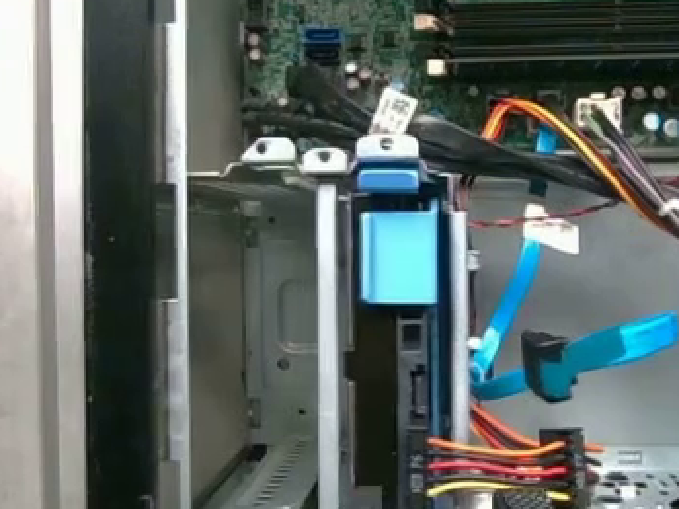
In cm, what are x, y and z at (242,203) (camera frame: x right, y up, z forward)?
(-4.5, 2.4, 37.2)

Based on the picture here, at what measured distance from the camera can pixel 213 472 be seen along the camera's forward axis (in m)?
0.309

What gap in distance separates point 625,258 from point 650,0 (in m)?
0.120

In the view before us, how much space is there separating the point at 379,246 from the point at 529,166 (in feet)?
0.337

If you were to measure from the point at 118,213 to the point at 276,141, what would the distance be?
0.048m

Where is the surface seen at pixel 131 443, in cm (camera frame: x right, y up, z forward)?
(-5.5, -5.1, 21.3)

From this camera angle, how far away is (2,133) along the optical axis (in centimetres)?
40.6

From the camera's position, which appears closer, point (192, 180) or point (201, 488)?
point (192, 180)

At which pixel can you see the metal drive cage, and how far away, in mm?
(328, 353), 225 mm

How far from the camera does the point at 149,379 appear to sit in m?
0.213

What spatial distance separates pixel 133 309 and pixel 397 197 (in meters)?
0.079

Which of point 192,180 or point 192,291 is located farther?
point 192,291

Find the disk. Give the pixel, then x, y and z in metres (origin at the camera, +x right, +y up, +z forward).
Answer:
[400,336], at (0.018, -0.024, 0.225)

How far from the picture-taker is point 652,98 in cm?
33.7

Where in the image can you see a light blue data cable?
(553, 344)

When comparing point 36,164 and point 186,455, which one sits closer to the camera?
point 186,455

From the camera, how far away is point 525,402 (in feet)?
1.218

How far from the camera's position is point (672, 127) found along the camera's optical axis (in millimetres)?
333

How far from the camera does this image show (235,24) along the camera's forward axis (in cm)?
35.3

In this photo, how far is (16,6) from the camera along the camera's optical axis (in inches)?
15.88
